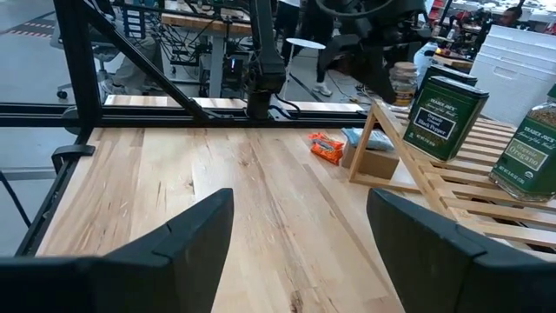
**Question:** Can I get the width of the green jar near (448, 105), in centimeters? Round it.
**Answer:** 6 centimeters

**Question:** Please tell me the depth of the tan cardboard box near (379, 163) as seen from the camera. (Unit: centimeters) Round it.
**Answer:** 57 centimeters

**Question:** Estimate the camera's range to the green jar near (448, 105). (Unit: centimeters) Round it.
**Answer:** 30 centimeters

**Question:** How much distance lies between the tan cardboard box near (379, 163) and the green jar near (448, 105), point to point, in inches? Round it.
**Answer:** 11 inches

